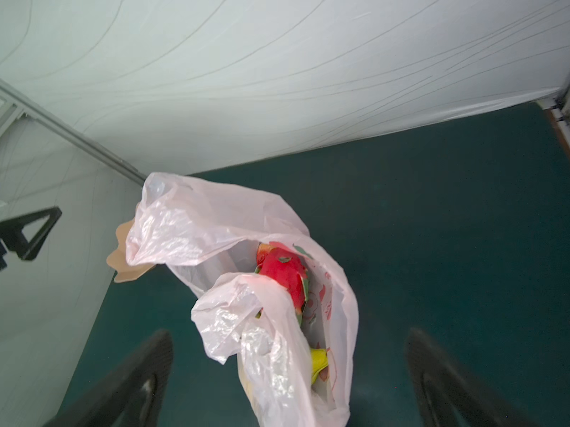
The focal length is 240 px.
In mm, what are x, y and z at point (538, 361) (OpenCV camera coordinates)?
(340, 186, 323)

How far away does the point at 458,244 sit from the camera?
42.1 centimetres

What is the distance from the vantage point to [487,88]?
1.503ft

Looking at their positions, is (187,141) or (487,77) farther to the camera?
(187,141)

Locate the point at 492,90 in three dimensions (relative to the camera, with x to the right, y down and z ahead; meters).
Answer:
(0.397, -0.222, 0.458)

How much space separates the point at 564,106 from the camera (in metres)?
0.445

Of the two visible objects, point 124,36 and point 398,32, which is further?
point 124,36

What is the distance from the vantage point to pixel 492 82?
17.58 inches

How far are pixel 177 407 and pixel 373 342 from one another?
426mm

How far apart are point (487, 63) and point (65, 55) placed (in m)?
0.846

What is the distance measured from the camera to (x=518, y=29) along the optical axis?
14.69 inches

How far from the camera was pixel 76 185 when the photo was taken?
2.434ft

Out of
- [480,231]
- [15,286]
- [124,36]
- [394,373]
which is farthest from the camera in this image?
[15,286]

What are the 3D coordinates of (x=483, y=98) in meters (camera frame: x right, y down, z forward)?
(0.393, -0.214, 0.473)

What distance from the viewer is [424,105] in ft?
1.663

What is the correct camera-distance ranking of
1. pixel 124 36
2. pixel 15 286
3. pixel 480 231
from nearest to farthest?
pixel 480 231
pixel 124 36
pixel 15 286

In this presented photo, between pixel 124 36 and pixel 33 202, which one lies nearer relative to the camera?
pixel 124 36

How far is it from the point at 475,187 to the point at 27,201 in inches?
42.10

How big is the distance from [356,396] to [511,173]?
17.88 inches

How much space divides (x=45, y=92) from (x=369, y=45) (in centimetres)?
80.1

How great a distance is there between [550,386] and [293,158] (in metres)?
0.605

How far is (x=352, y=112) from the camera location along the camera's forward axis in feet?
1.798

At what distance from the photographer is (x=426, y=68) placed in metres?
0.442
